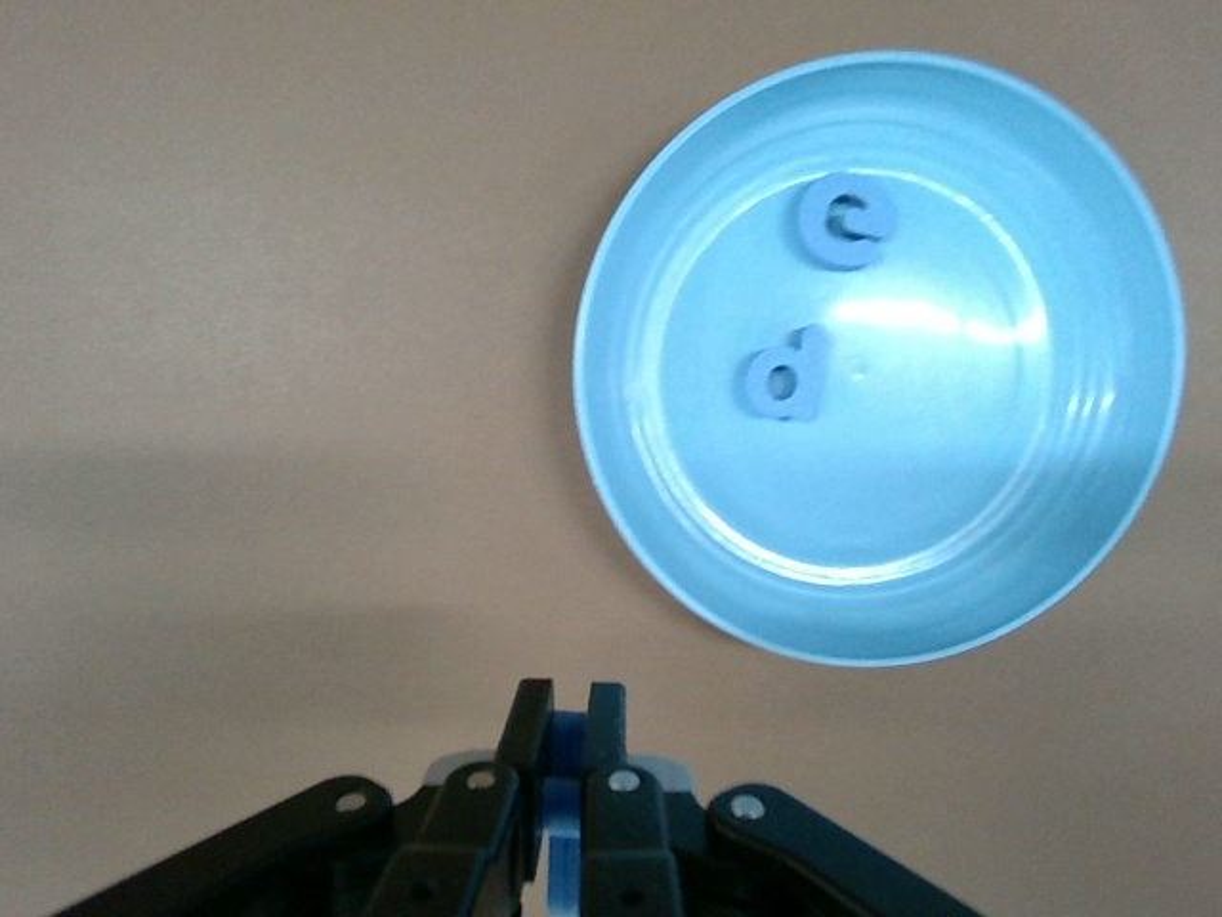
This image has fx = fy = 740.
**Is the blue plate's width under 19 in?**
yes

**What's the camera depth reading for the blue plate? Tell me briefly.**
Looking through the camera, the blue plate is about 10.3 in away.

